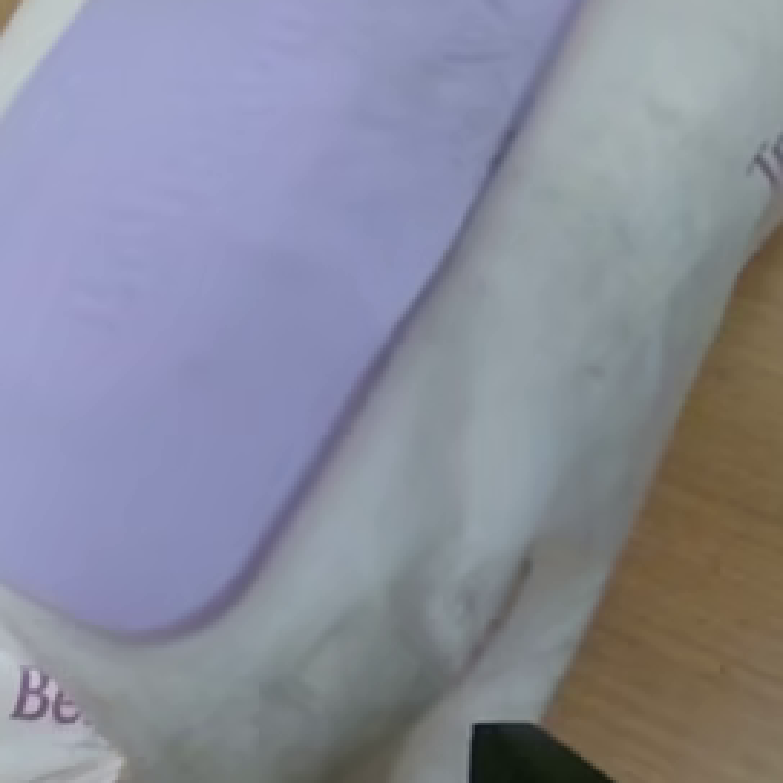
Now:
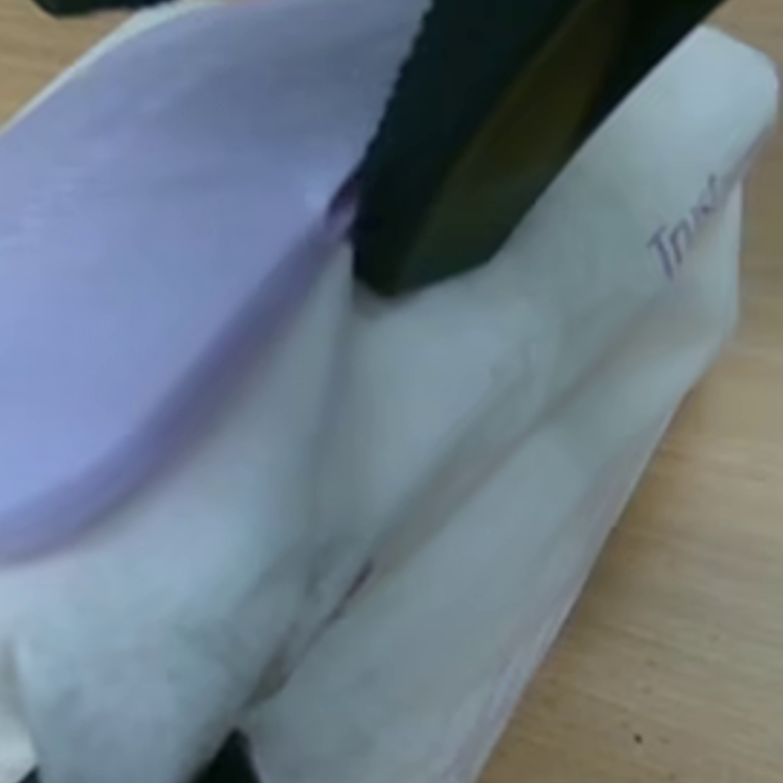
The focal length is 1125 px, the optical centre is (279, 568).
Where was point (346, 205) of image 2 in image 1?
moved
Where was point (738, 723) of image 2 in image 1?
out of view
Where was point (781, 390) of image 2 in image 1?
out of view
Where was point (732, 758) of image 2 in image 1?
out of view
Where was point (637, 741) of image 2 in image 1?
out of view
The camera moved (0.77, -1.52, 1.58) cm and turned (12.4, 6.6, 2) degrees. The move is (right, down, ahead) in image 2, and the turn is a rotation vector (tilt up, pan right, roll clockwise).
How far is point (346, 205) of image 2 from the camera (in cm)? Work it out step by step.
In image 1: it moved, so can't triangulate
Depth: about 11.6 cm
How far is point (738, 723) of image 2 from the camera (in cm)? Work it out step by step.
In image 1: out of view, so can't triangulate
Depth: about 18.0 cm
